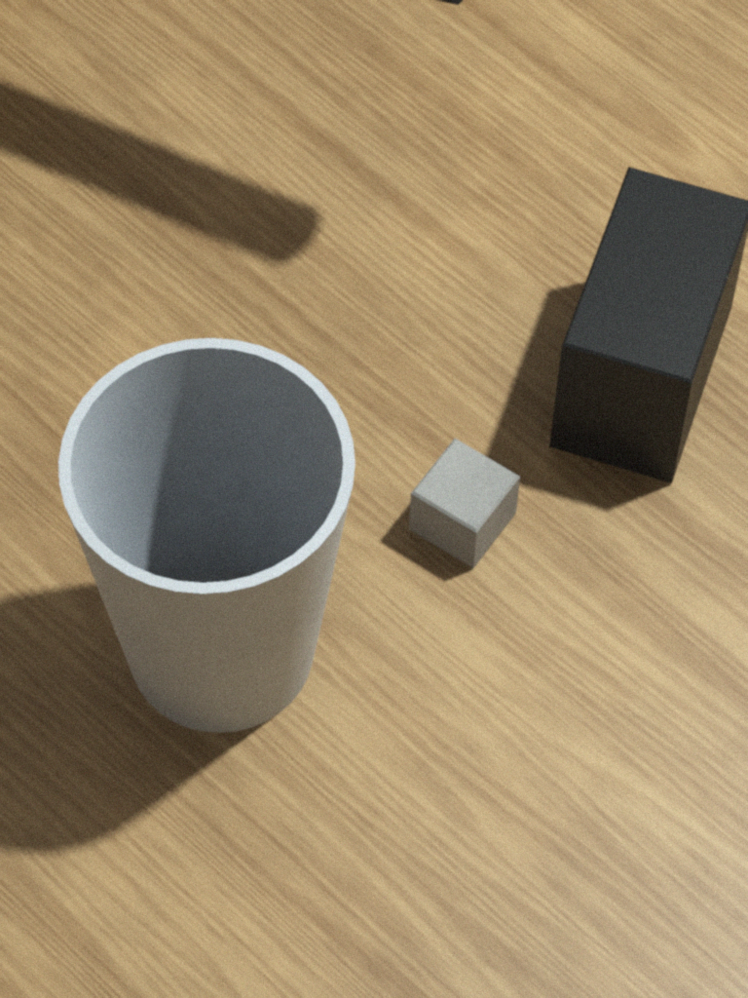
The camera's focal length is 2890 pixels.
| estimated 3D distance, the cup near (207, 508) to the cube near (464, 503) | 0.07 metres |
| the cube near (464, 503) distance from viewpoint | 0.82 metres |
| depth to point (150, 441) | 0.77 metres |
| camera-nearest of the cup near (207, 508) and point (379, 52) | The cup near (207, 508) |
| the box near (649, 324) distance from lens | 0.81 metres |
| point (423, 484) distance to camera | 0.82 metres |
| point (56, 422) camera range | 0.86 metres |
